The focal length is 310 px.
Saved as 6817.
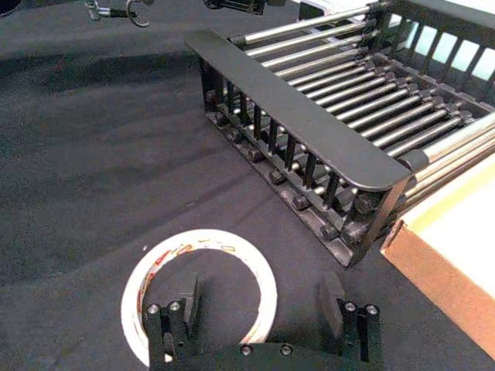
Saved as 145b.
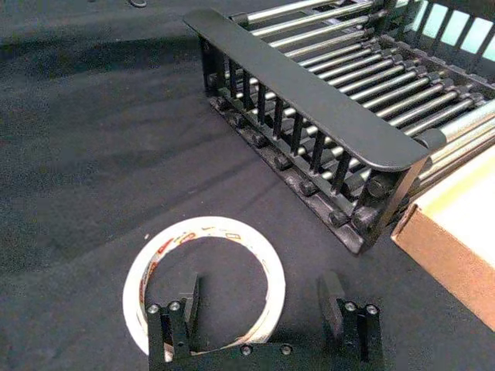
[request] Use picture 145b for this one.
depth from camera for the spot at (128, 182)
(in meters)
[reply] 0.247
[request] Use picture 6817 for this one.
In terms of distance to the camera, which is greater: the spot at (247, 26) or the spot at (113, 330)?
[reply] spot at (247, 26)
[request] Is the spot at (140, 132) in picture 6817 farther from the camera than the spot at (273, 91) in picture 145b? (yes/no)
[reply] yes
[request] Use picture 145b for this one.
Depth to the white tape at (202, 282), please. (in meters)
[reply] 0.189
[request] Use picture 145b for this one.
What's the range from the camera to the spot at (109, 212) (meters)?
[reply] 0.227
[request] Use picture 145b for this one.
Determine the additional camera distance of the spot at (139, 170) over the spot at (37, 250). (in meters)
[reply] 0.050
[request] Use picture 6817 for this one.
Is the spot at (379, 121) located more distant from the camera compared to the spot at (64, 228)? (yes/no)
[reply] yes
